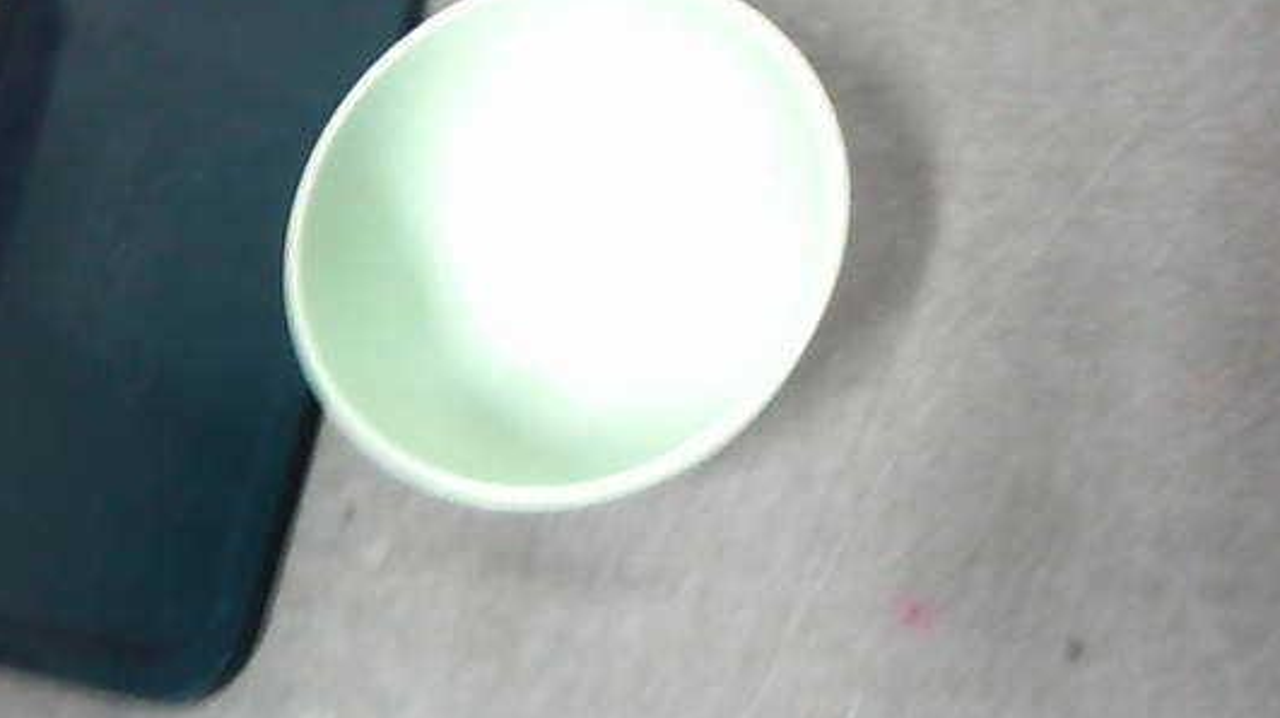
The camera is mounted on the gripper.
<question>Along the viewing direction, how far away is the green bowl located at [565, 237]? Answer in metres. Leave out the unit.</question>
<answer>0.321</answer>
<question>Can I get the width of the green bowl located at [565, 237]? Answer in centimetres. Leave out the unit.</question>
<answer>13.8</answer>
